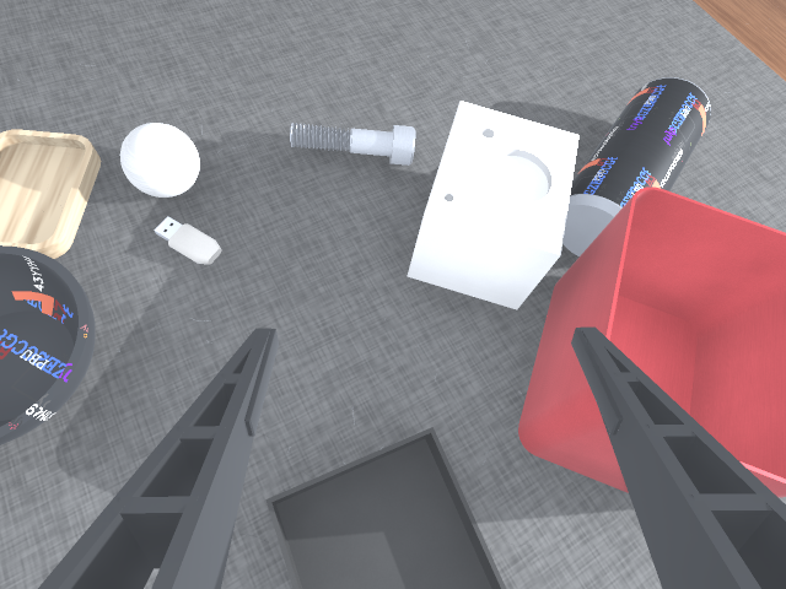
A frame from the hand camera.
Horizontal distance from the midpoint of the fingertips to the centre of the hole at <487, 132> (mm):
154 mm
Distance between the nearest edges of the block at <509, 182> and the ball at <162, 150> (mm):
138 mm
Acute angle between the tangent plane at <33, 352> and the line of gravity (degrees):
90°
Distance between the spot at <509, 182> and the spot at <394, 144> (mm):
89 mm
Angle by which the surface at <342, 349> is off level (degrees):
0°
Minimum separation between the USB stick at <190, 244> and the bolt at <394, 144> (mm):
81 mm
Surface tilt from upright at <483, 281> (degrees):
0°
